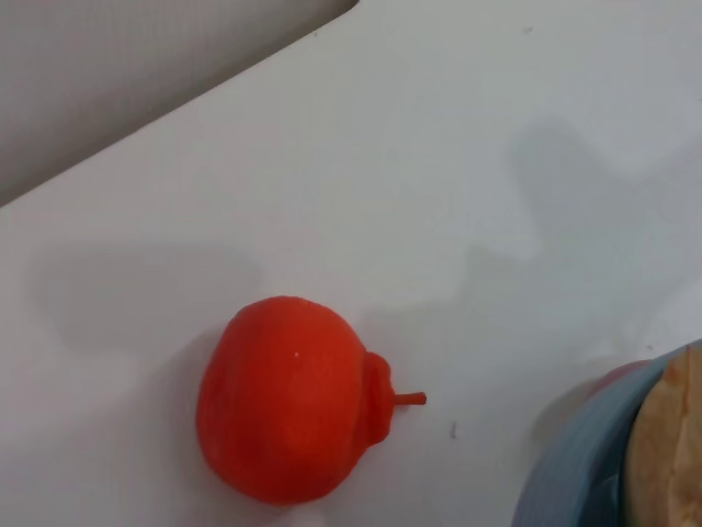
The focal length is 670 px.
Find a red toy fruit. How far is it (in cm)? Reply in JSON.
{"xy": [291, 399], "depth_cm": 24.9}
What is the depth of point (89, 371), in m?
0.301
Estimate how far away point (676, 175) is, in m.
0.397
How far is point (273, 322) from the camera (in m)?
0.266
